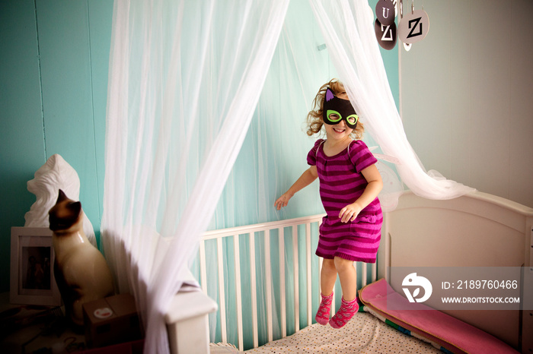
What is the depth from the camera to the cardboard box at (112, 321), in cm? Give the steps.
Edges: (84, 326), (138, 316)
Physical span parallel to the image plane ≈ 14.6 cm
Span in the image = √((138 - 84)² + (326 - 316)²) = 55 px
Focal length ≈ 310 px
Distance from the camera = focal length · physical span / span in the image = 310 · 14.6 / 55 = 82.3 cm
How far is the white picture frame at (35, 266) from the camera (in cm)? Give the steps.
Edges: (35, 227), (35, 305)
Physical span parallel to the image plane ≈ 27.0 cm
Span in the image = 305 - 227 = 78 px
Distance from the camera = focal length · physical span / span in the image = 310 · 27.0 / 78 = 107.3 cm
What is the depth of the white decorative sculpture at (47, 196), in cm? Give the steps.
Edges: (54, 154), (96, 246)
Physical span parallel to the image plane ≈ 37.1 cm
Span in the image = √((96 - 54)² + (246 - 154)²) = 101 px
Distance from the camera = focal length · physical span / span in the image = 310 · 37.1 / 101 = 113.9 cm
